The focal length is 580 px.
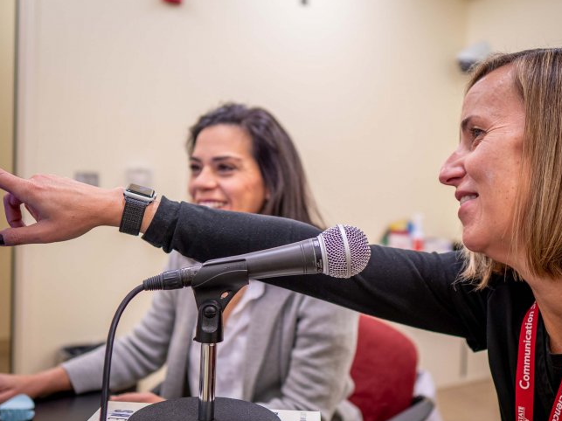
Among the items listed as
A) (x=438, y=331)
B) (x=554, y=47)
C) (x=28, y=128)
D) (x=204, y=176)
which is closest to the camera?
(x=554, y=47)

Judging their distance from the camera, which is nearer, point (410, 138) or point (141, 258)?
point (141, 258)

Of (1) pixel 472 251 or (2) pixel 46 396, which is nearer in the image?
(1) pixel 472 251

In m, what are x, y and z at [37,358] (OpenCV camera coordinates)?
(-1.00, 0.61, 2.42)

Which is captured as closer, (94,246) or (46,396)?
(46,396)

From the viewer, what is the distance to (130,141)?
2609 mm

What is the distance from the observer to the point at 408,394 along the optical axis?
1.68 metres

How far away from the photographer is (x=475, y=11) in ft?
12.2

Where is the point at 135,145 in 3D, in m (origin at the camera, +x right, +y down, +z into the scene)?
(-0.65, -0.29, 2.62)

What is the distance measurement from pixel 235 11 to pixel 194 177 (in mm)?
1486

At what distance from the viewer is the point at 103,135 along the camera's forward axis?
2.54m

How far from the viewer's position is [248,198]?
1586 millimetres

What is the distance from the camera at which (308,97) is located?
315 cm

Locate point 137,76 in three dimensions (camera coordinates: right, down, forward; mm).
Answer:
(-635, -595, 2608)

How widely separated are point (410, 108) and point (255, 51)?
44.6 inches

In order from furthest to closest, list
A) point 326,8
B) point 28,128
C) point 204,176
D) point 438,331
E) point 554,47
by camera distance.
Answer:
point 326,8 → point 28,128 → point 204,176 → point 438,331 → point 554,47

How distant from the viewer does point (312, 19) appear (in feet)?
10.3

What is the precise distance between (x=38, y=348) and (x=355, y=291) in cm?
183

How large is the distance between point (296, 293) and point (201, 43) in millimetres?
1714

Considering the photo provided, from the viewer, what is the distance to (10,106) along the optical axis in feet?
7.73

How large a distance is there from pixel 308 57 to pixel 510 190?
240cm

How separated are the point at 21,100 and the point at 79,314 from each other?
912mm

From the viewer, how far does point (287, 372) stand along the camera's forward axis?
1.43 metres
